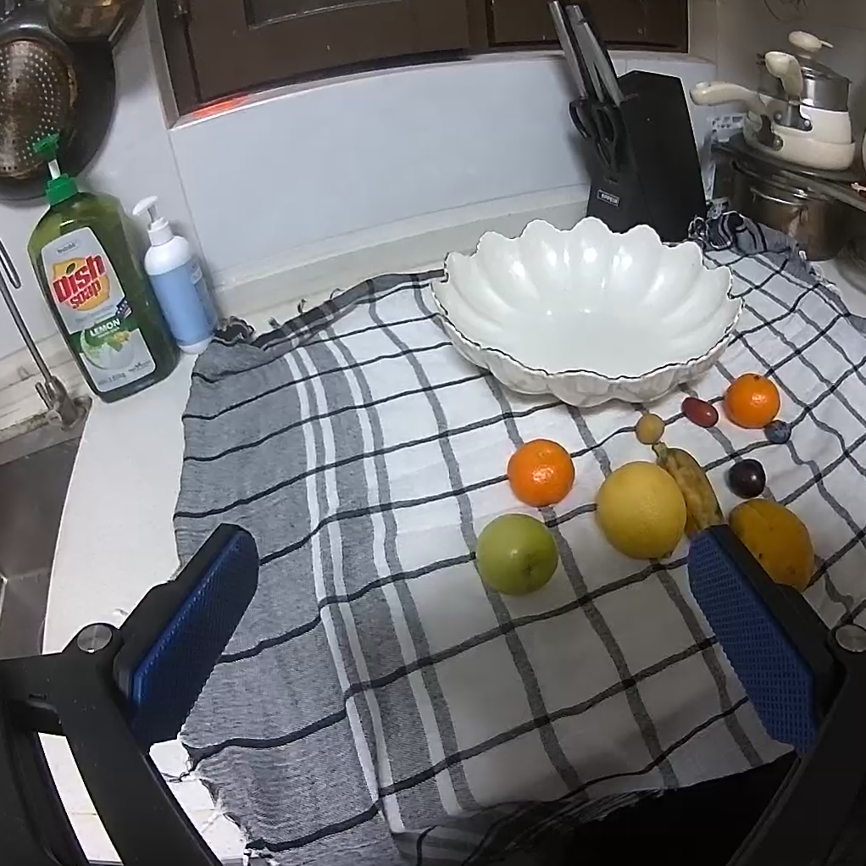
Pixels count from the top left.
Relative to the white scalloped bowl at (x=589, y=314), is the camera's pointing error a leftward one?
Yes.
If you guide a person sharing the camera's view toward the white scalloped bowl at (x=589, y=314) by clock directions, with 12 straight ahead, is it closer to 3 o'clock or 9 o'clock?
3 o'clock.
